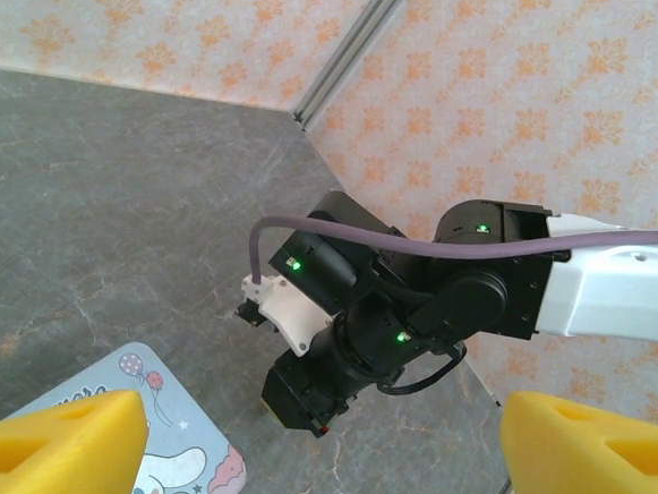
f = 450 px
### Would you say pixel column 604, row 74 or pixel column 280, row 443 is farther from the camera?
pixel column 604, row 74

### In this picture, how far from the camera is pixel column 182, row 58 (mm)? Leave out the unit.
669

### Estimate the distance that separates pixel column 182, row 58 and pixel column 521, row 416. Measure in mm. Leave out the unit.
713

### Quick one: how much further out is pixel column 521, row 416 than pixel column 19, row 485 (mm)? Leave out the unit.
30

### please estimate depth for pixel column 531, row 129
Measure in mm. Leave out the unit.
682

### What is the distance between the camera and pixel column 133, row 57 (mm)? Leave out the unit.
618

### How far is it from pixel column 604, row 74 over to pixel column 280, row 443 (mm)? Leave out the unit.
631

